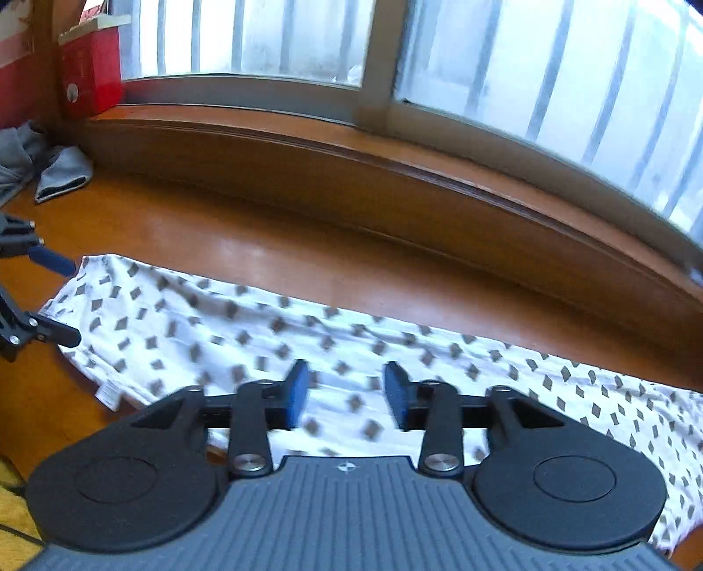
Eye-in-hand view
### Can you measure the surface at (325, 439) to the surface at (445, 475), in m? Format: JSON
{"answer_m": 0.155}

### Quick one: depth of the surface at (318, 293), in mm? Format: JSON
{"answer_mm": 295}

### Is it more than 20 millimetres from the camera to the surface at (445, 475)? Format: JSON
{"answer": true}

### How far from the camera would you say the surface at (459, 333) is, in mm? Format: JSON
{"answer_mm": 290}

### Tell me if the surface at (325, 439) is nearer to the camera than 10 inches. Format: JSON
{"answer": true}

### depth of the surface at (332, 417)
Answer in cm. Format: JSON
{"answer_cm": 20.6}

